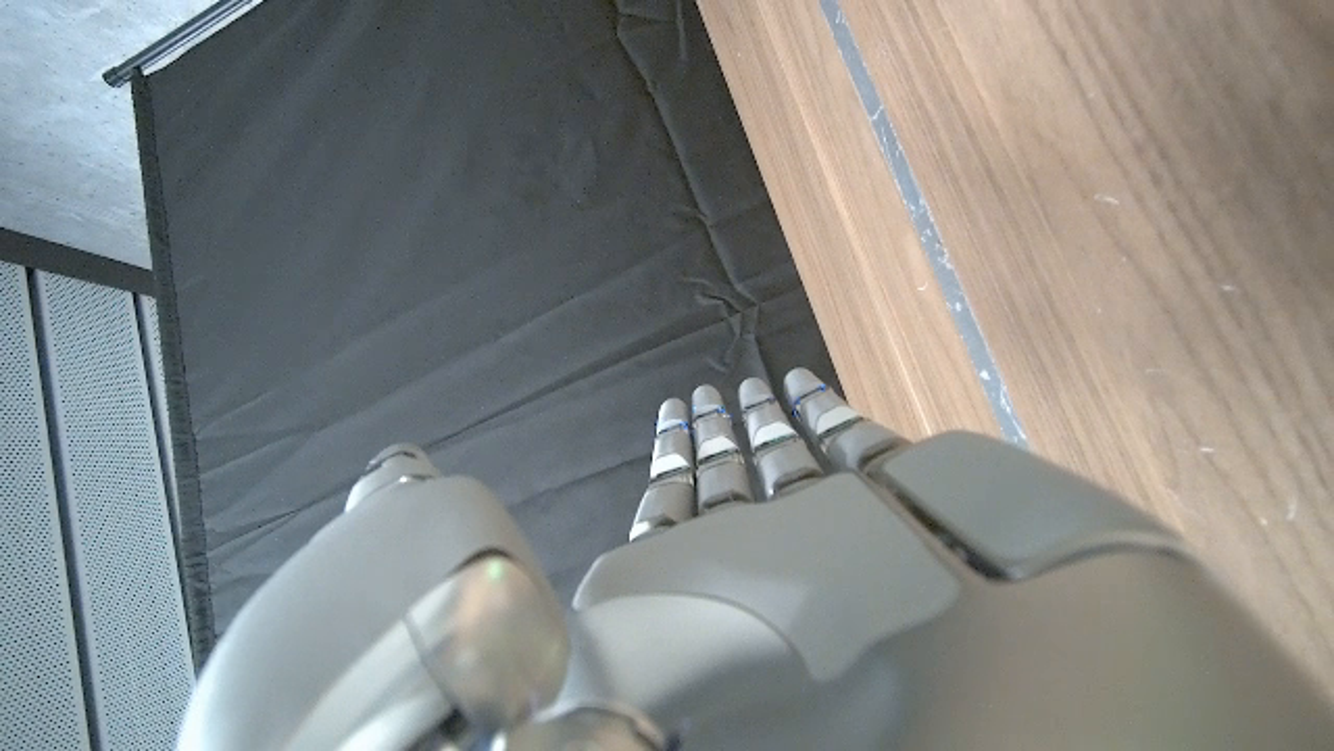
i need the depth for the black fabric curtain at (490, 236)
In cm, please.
60.6 centimeters
